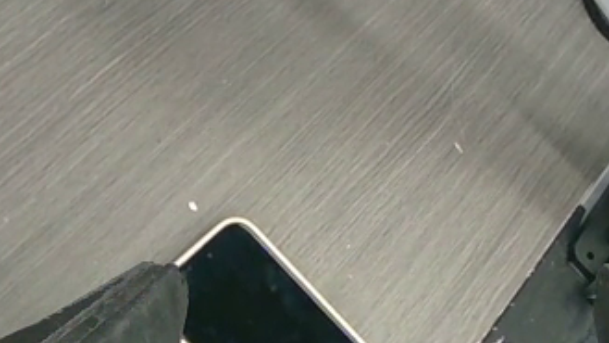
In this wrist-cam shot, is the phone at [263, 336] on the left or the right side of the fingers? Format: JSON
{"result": "left"}
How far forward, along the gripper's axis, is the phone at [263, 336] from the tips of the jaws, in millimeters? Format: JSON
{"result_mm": 116}
